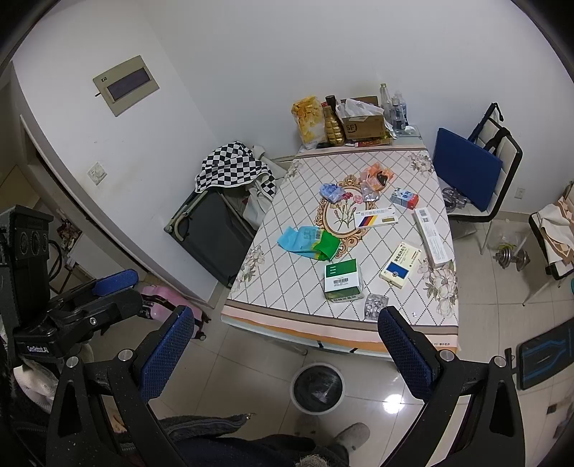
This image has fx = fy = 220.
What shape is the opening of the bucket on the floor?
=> It is round.
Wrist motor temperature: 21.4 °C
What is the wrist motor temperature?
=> The wrist motor temperature is 21.4 °C.
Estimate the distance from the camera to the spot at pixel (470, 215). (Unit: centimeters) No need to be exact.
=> 83
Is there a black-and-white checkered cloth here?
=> Yes, there is.
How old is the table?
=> I can't tell the table's age from a photo.
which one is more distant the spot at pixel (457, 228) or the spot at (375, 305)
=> spot at pixel (457, 228)
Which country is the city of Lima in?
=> Lima is in Peru.
